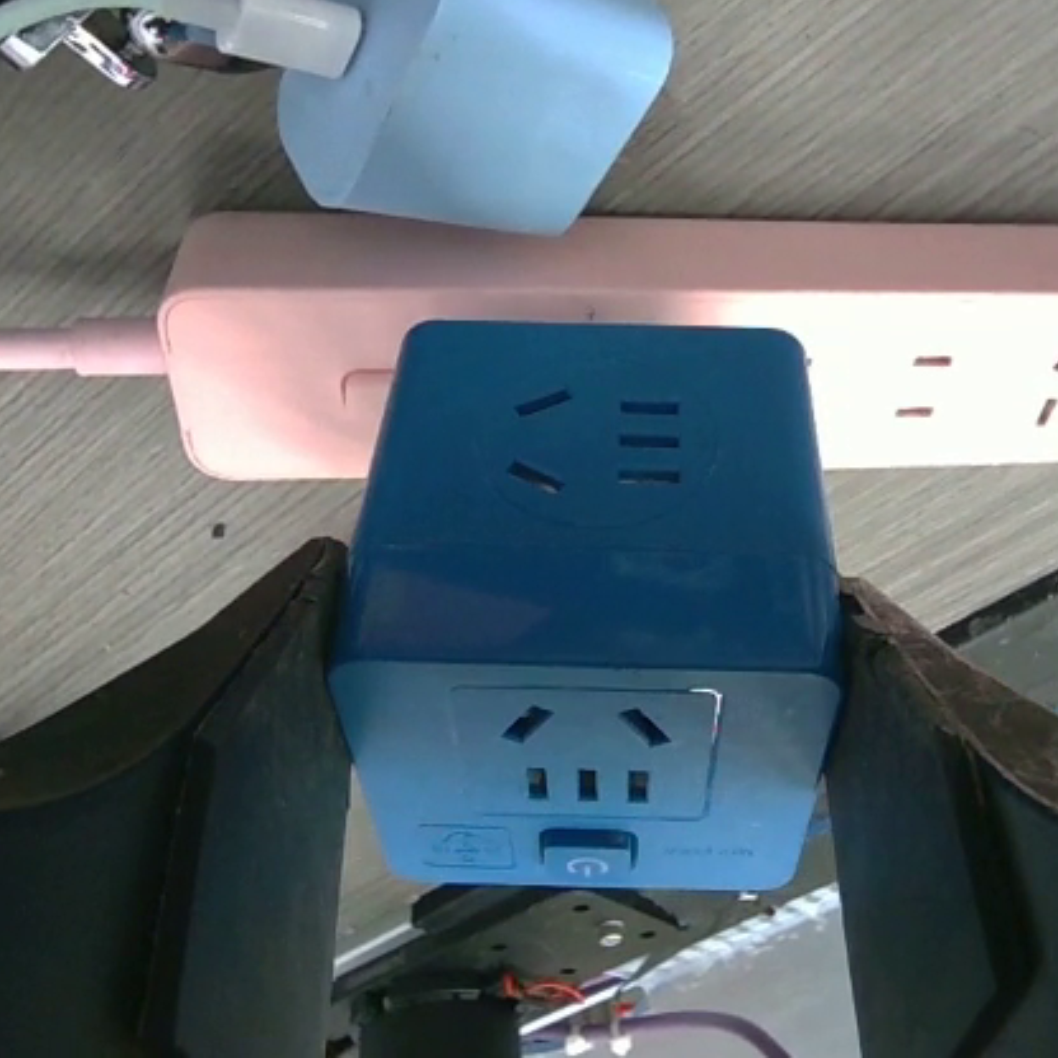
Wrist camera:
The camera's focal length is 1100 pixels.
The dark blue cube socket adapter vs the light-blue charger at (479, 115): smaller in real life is the light-blue charger.
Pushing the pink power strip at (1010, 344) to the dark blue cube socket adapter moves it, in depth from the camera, closer
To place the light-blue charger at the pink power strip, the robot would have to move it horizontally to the right in the image.
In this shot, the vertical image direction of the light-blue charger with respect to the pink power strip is up.
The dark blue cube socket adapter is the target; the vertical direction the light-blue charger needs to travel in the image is down.
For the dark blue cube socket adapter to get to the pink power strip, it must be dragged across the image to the right.
